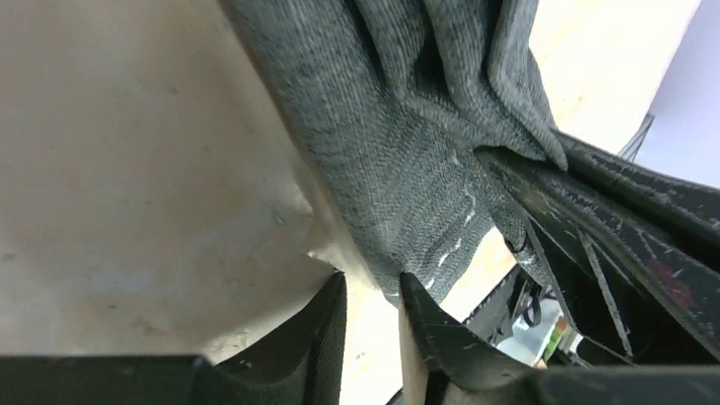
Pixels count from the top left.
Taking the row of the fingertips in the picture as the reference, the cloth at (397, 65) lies above it.
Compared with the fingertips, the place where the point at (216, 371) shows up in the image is lower.
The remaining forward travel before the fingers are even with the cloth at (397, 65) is 1.0 centimeters.
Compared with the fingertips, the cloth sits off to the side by 0.6 centimeters right.
